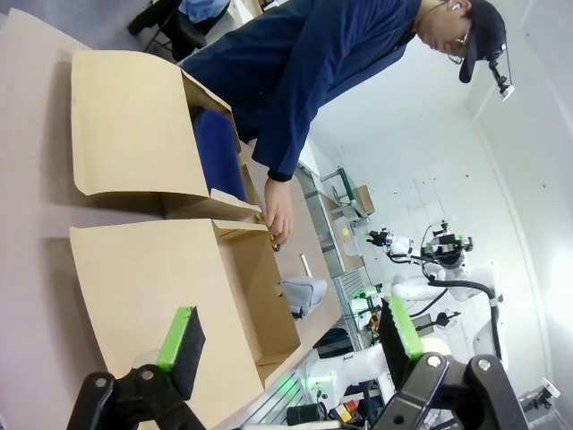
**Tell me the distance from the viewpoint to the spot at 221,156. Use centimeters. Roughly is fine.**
58 centimeters.

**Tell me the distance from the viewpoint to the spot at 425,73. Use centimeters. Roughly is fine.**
281 centimeters.

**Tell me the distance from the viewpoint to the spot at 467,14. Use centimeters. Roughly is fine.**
59 centimeters.

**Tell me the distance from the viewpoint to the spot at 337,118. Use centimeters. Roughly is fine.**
318 centimeters.

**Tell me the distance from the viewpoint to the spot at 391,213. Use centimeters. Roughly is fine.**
350 centimeters.

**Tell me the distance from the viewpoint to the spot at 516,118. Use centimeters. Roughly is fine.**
266 centimeters.

